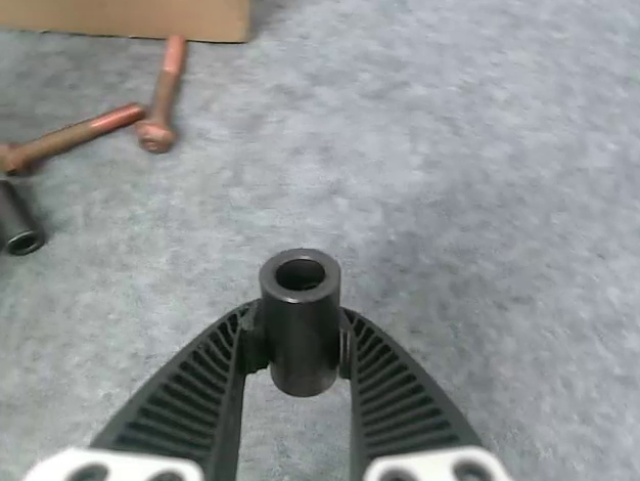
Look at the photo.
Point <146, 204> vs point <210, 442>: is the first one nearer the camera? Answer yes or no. no
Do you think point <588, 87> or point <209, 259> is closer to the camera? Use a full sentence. When point <588, 87> and point <209, 259> are compared by distance to the camera, the closer is point <209, 259>.
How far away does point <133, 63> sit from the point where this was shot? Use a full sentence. Looking through the camera, point <133, 63> is about 26.7 centimeters away.
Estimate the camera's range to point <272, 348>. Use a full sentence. From the viewpoint of this photo, point <272, 348> is 12.1 centimeters away.
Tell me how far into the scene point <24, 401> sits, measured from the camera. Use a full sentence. The camera sees point <24, 401> at a depth of 20.7 centimeters.
